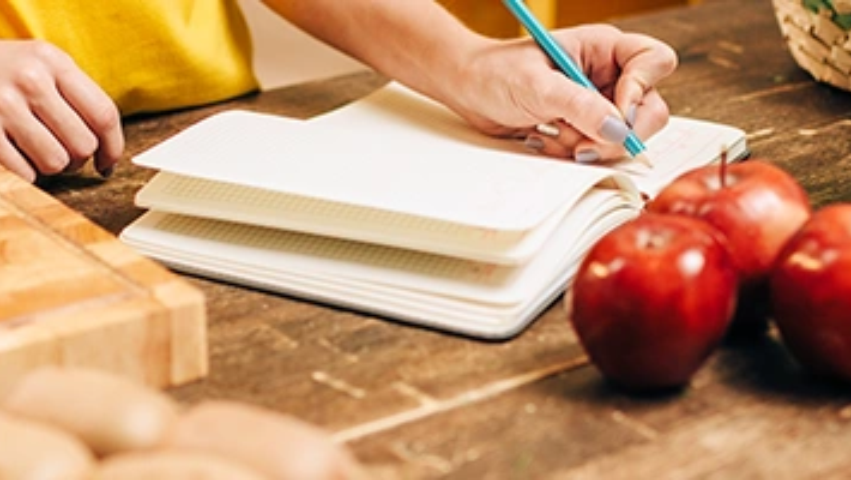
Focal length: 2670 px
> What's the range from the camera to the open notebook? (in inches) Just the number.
39.5
